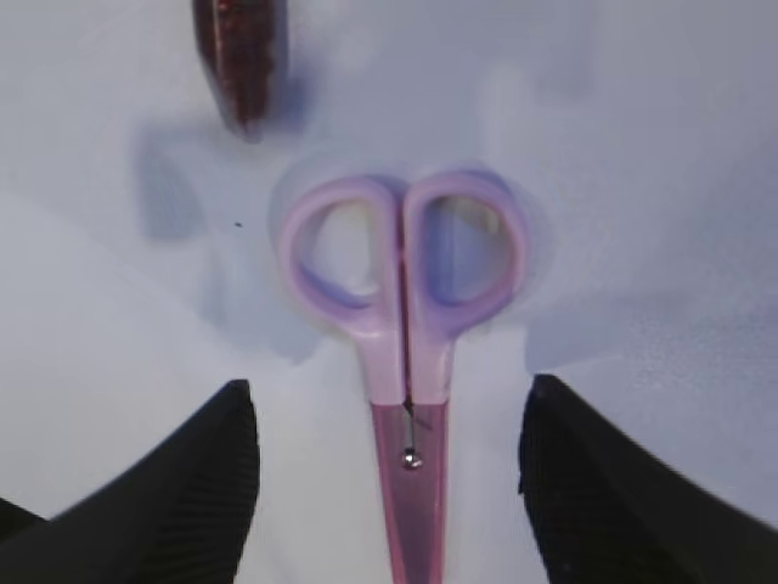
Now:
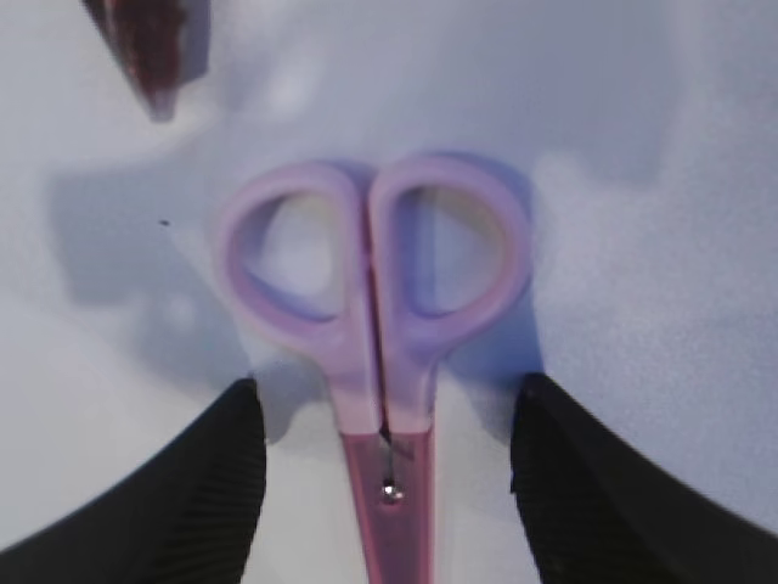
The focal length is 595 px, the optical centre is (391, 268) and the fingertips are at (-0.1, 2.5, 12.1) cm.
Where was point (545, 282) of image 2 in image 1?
[544, 280]
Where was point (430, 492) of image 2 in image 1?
[445, 460]
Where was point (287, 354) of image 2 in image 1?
[329, 336]
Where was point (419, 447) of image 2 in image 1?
[437, 417]
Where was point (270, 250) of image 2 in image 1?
[321, 248]
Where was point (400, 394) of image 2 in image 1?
[422, 369]
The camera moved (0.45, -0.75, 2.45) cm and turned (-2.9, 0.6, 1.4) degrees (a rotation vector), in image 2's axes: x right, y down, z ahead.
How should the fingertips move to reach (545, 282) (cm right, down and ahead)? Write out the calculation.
In image 1: (544, 280)
Lens distortion: small
Corrected for the turn = (544, 280) rotated by (2.9, -0.6, -1.4) degrees = (537, 246)
Disparity in y = 246 - 282 = -36 px
Pixels from centre = 246 - 268 = -22 px
Depth = (focal length * move down - pixels from centre * move ahead) / disparity = (595 * (-0.75) - (-22) * 2.45) / (-36) = (-446.25 - (-53.9)) / (-36) = -392.35 / (-36) = 10.9 cm
Right of the camera = (x - centre x) * depth / focal length = (545 - 391) * 10.9 / 595 = 2.8 cm
Down from the camera = (y - centre y) * depth / focal length = (282 - 268) * 10.9 / 595 = 0.3 cm
Offset = (right, down, depth) - fingertips = (2.8, 0.3, 10.9) - (-0.1, 2.5, 12.1) = (2.9, -2.2, -1.2) cm
Would closing now pinch that exact spot? no
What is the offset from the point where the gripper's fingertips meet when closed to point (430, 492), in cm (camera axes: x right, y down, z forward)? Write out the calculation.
In image 1: (445, 460)
Lens distortion: small
Corrected for the turn = (445, 460) rotated by (2.9, -0.6, -1.4) degrees = (442, 426)
Disparity in y = 426 - 492 = -66 px
Pixels from centre = 426 - 268 = 158 px
Depth = (focal length * move down - pixels from centre * move ahead) / disparity = (595 * (-0.75) - 158 * 2.45) / (-66) = (-446.25 - 387.1) / (-66) = -833.35 / (-66) = 12.6 cm
Right of the camera = (x - centre x) * depth / focal length = (430 - 391) * 12.6 / 595 = 0.8 cm
Down from the camera = (y - centre y) * depth / focal length = (492 - 268) * 12.6 / 595 = 4.7 cm
Offset = (right, down, depth) - fingertips = (0.8, 4.7, 12.6) - (-0.1, 2.5, 12.1) = (0.9, 2.2, 0.5) cm
Would closing now pinch that exact spot? no
